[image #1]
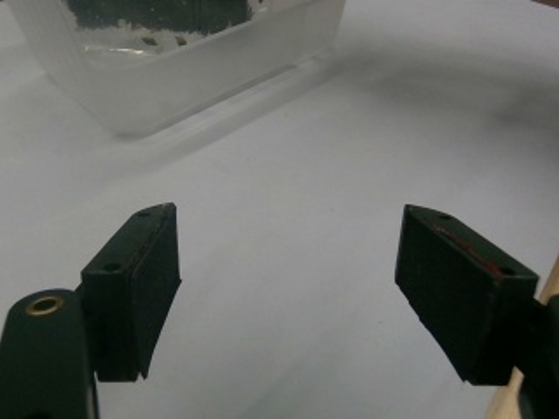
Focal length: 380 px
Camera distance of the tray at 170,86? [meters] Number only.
0.225
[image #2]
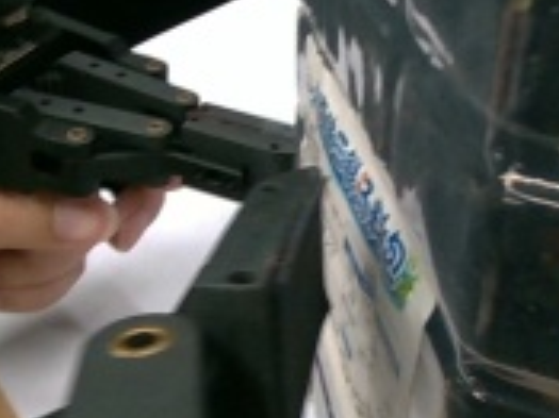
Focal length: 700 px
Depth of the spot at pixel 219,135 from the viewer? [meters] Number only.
0.219
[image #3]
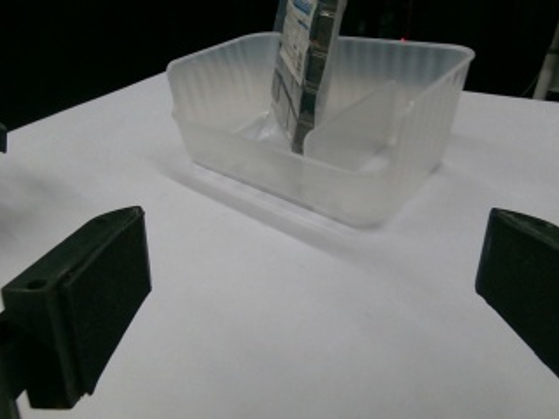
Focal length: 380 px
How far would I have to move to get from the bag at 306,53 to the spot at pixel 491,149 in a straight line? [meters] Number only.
0.196
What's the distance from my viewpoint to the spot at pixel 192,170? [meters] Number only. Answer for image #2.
0.221
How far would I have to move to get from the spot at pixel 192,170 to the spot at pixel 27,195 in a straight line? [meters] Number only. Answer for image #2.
0.046
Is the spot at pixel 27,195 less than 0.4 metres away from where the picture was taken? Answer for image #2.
yes
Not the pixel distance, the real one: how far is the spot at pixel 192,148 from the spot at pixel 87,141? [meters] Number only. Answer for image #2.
0.033
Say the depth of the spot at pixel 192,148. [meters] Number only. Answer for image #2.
0.222
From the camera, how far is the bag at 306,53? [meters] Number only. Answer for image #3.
0.270
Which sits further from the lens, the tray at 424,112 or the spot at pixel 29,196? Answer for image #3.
spot at pixel 29,196
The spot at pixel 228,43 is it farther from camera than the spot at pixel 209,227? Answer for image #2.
yes
